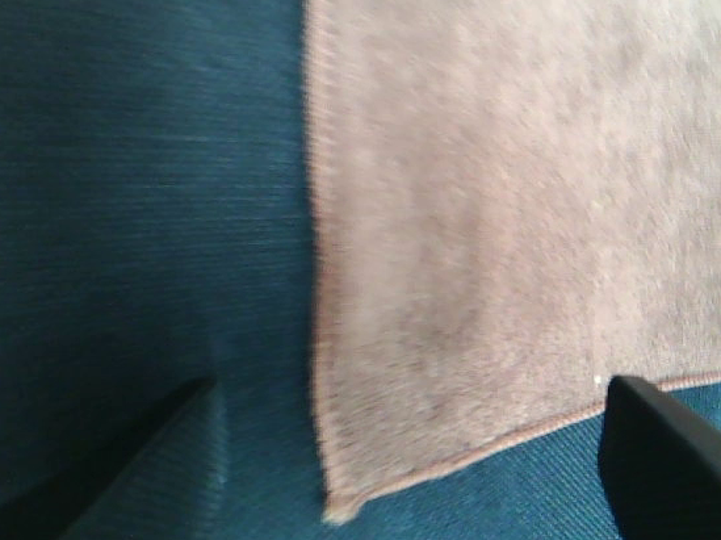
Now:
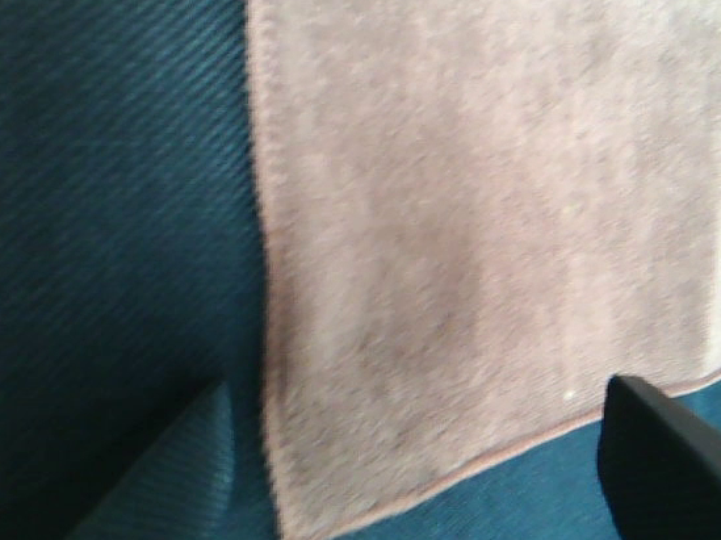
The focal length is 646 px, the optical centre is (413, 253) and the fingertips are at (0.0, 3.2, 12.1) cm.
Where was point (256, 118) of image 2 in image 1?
[311, 117]
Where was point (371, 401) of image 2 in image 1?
[409, 375]
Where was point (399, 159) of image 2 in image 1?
[440, 155]
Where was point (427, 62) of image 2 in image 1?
[467, 68]
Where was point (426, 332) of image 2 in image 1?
[462, 314]
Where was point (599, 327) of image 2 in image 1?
[627, 317]
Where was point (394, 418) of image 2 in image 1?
[431, 392]
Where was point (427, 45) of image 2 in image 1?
[468, 52]
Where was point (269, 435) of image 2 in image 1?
[319, 401]
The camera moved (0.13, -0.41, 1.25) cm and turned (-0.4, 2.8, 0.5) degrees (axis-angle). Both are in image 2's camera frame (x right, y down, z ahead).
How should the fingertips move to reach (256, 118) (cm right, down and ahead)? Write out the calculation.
In image 1: (311, 117)
Lens distortion: small
With the camera's turn undone = (311, 117) rotated by (0.4, -2.8, -0.5) degrees = (277, 112)
Disparity in x = 277 - 256 = 21 px
Pixels from centre = 277 - 413 = -136 px
Depth = (focal length * move right - pixels from centre * move ahead) / disparity = (646 * 0.13 - (-136) * 1.25) / 21 = (83.98 - (-170)) / 21 = 253.98 / 21 = 12.1 cm
Right of the camera = (x - centre x) * depth / focal length = (256 - 413) * 12.1 / 646 = -2.9 cm
Down from the camera = (y - centre y) * depth / focal length = (118 - 253) * 12.1 / 646 = -2.5 cm
Offset = (right, down, depth) - fingertips = (-2.9, -2.5, 12.1) - (0.0, 3.2, 12.1) = (-2.9, -5.7, 0.0) cm
Between the fingers? no
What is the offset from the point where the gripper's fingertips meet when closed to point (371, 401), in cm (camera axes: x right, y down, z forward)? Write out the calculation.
In image 1: (409, 375)
Lens distortion: small
With the camera's turn undone = (409, 375) rotated by (0.4, -2.8, -0.5) degrees = (378, 371)
Disparity in y = 371 - 401 = -30 px
Pixels from centre = 371 - 253 = 118 px
Depth = (focal length * move down - pixels from centre * move ahead) / disparity = (646 * (-0.41) - 118 * 1.25) / (-30) = (-264.86 - 147.5) / (-30) = -412.36 / (-30) = 13.7 cm
Right of the camera = (x - centre x) * depth / focal length = (371 - 413) * 13.7 / 646 = -0.9 cm
Down from the camera = (y - centre y) * depth / focal length = (401 - 253) * 13.7 / 646 = 3.1 cm
Offset = (right, down, depth) - fingertips = (-0.9, 3.1, 13.7) - (0.0, 3.2, 12.1) = (-0.9, -0.1, 1.6) cm
Between the fingers? no
